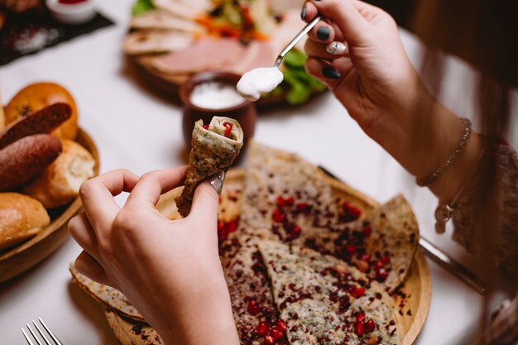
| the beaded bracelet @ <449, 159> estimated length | 2.6 in |
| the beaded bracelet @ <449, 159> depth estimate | 23.9 in |
